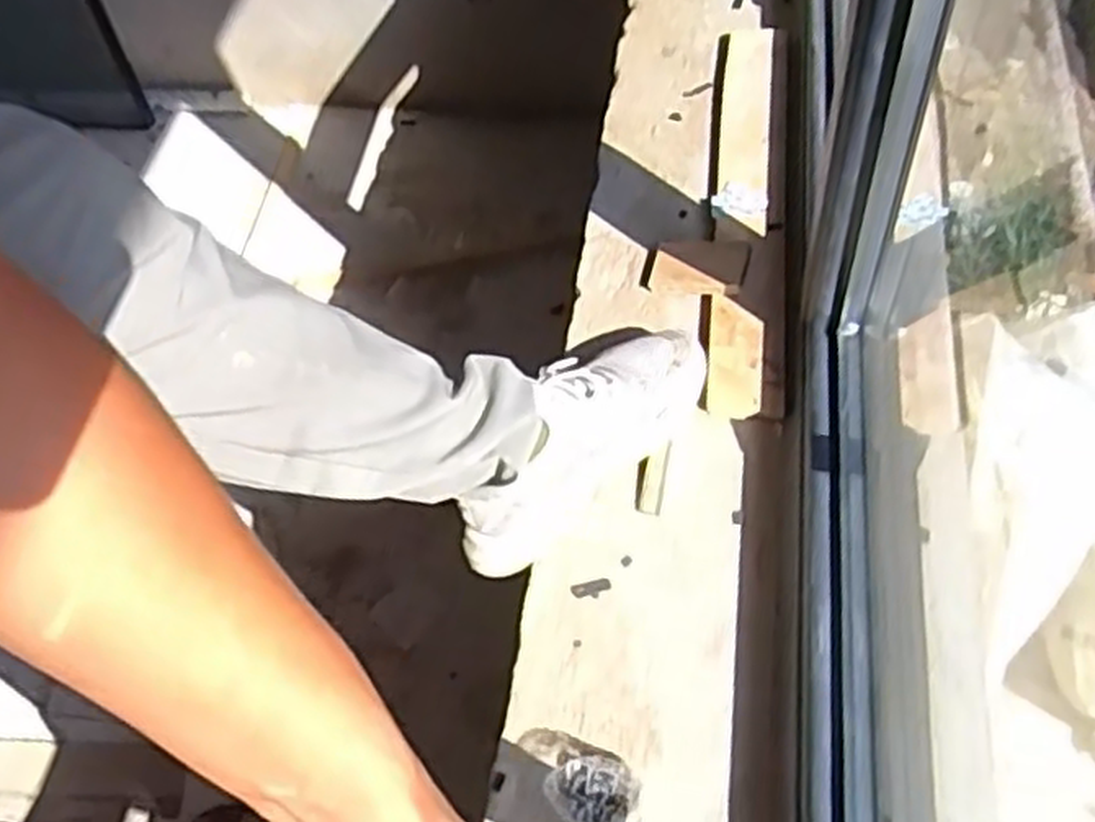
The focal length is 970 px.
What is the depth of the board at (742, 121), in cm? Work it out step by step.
Endpoints: (745, 29), (740, 240)
Actual span ≈ 24.3 cm
Span in pixels = √((745 − 740)² + (240 − 29)²) = 211 px
Depth = focal length × actual span ÷ span in pixels = 970 × 24.3 ÷ 211 = 111.7 cm
